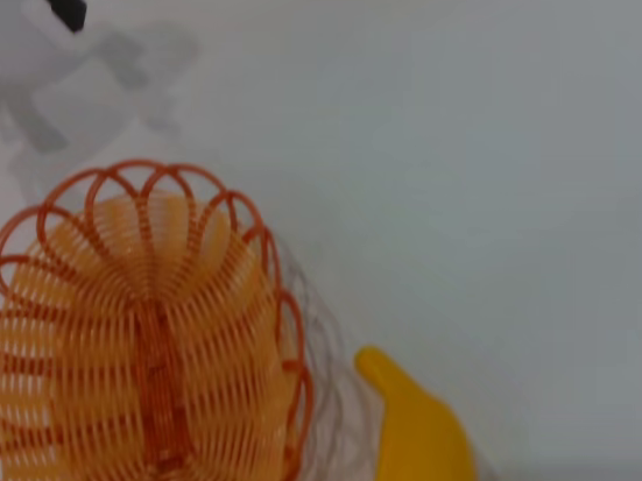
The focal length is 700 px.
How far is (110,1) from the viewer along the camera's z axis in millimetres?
488

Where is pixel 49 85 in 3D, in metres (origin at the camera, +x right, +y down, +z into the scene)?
(-0.166, -0.095, 0.437)

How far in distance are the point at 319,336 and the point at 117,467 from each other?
0.096 meters

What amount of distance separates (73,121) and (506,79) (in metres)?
0.250

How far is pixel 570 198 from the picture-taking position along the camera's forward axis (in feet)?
1.124

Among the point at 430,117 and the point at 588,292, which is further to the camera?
the point at 430,117

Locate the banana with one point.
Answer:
[417, 439]

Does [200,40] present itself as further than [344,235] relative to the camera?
Yes

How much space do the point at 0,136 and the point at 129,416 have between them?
21.3 centimetres

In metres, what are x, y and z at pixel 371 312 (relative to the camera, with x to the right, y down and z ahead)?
(0.022, 0.032, 0.313)

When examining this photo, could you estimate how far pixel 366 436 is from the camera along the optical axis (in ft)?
0.910

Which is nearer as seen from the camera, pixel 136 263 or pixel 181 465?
pixel 181 465

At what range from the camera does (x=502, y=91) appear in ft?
1.303

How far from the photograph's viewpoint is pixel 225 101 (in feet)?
1.357

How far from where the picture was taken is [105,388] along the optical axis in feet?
0.951

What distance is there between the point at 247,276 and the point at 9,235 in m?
0.141

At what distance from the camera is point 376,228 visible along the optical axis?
343mm

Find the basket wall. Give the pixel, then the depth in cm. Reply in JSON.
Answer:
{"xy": [143, 352], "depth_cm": 30.2}

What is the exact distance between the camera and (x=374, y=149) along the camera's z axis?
37.8 centimetres
